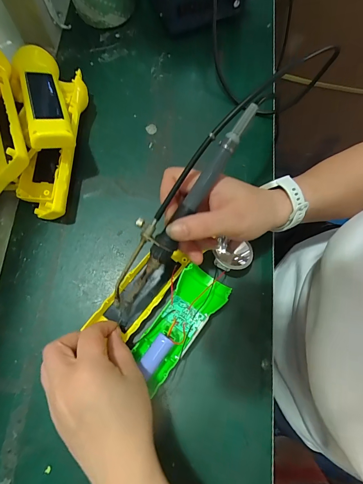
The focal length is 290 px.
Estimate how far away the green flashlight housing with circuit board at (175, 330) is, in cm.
29.4
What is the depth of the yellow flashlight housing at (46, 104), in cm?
33.4
